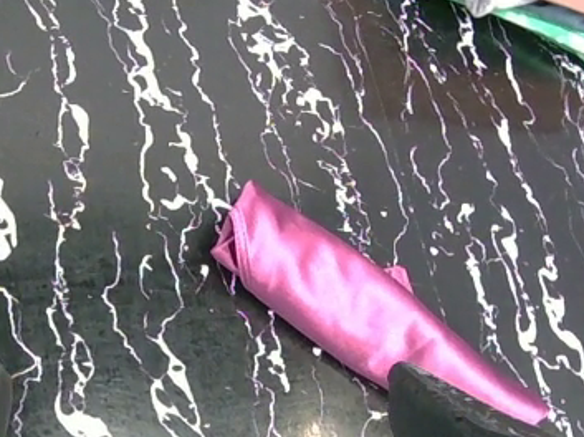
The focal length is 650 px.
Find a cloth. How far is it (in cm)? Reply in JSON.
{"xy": [353, 308], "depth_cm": 39.9}
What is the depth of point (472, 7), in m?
0.551
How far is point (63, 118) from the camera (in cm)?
40.3
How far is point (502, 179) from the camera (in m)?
0.538
